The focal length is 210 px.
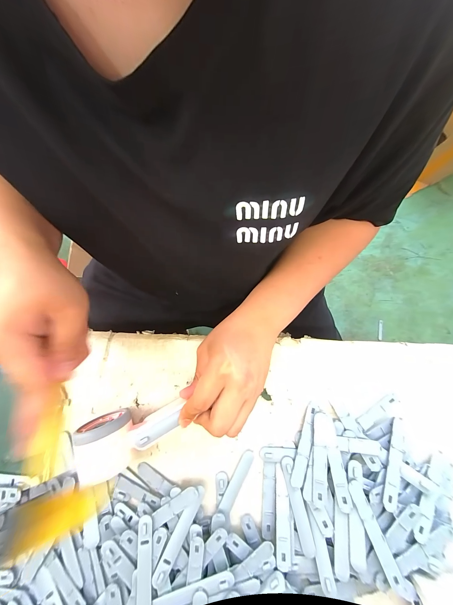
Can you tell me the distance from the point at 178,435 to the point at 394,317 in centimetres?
110.6

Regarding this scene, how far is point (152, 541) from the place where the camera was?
239 millimetres

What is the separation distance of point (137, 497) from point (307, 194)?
1.259 ft

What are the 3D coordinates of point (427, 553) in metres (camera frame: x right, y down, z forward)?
(0.206, 0.255, 0.216)

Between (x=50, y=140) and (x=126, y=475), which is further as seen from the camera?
(x=126, y=475)

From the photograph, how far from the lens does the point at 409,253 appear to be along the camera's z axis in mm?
1068

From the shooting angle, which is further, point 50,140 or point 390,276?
point 390,276

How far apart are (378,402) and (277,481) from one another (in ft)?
0.53

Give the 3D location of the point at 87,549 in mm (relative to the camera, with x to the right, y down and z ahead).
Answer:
(-157, 277, 247)

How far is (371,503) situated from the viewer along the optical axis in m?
0.23

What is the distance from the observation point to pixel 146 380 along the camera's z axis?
0.950ft

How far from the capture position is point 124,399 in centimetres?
28.4

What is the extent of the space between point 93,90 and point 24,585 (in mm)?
489

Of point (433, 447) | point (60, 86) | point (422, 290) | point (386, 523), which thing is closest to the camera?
point (60, 86)

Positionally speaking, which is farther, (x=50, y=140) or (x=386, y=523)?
(x=386, y=523)

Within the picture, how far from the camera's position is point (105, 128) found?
6.27 inches

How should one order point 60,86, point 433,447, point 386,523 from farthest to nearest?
point 433,447, point 386,523, point 60,86

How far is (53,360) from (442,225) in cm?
160.4

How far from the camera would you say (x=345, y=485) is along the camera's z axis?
238 millimetres

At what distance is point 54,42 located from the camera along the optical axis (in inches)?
4.96

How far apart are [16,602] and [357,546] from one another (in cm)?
37.3

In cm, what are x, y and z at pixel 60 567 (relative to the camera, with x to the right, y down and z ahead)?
(-18.4, 29.3, 24.4)

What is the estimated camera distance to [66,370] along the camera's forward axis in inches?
7.61
